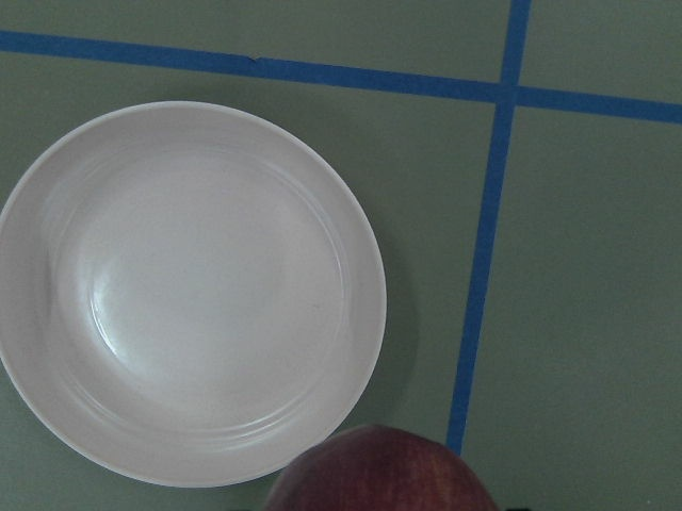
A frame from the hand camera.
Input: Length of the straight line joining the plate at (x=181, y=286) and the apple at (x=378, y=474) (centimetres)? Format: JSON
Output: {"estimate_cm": 16.5}
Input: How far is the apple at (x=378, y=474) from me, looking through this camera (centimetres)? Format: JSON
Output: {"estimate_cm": 15.8}
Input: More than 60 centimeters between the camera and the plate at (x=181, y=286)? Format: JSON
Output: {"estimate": false}
